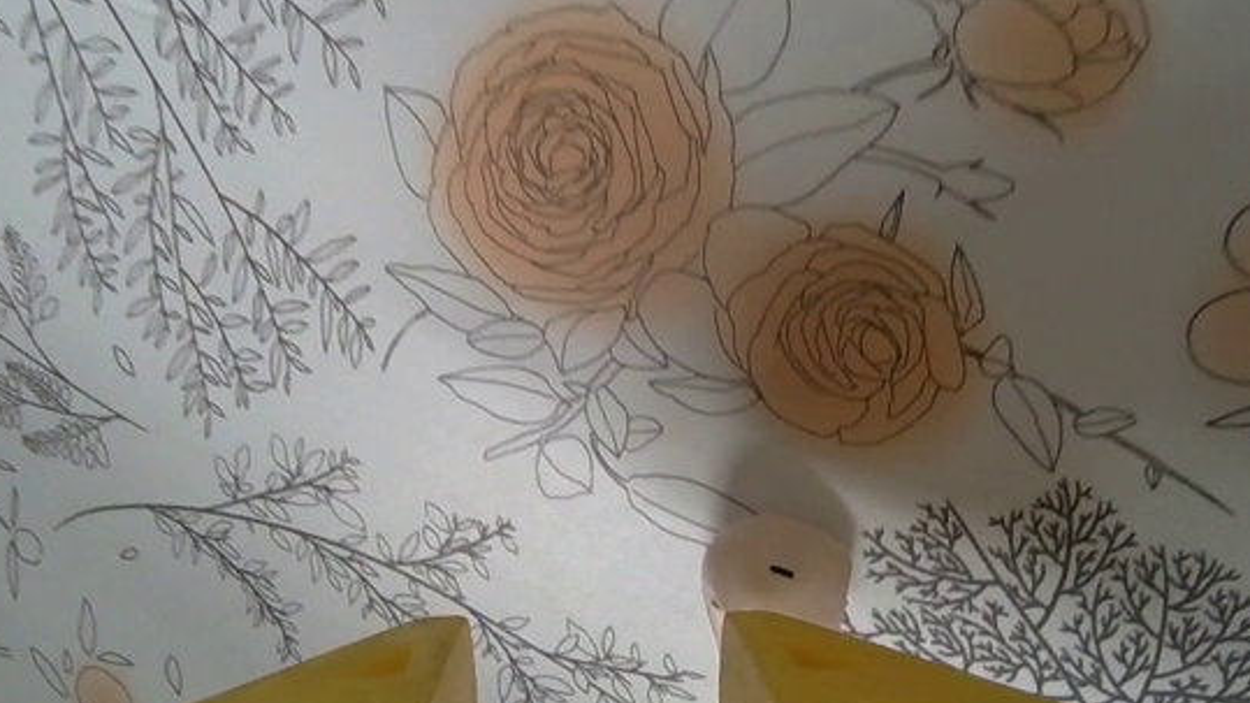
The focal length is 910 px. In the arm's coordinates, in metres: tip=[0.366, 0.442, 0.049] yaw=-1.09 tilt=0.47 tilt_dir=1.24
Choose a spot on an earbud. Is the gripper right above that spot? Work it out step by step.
Earbud: at (773, 564)
Where the gripper would land: (668, 551)
Offset right in the image ≈ 0.016 m
Offset up in the image ≈ 0.004 m
Image right, in the arm's axes = (cos(yaw), sin(yaw)) = (cos(-1.09), sin(-1.09)) = (0.462, -0.887)
Image up, in the arm's axes = (-sin(yaw), cos(yaw)) = (0.887, 0.462)
Move = offset right × image right + offset up × image up = 0.016 × (0.462, -0.887) + 0.004 × (0.887, 0.462) = (0.011, -0.012) m
Goal = tip + move = (0.366, 0.442) + (0.011, -0.012) = (0.377, 0.430) m
Length of the move = √(0.011² + (-0.012)²) = 0.016 m
Lined up (within 0.02 m)? 0.016 < 0.02, so yes
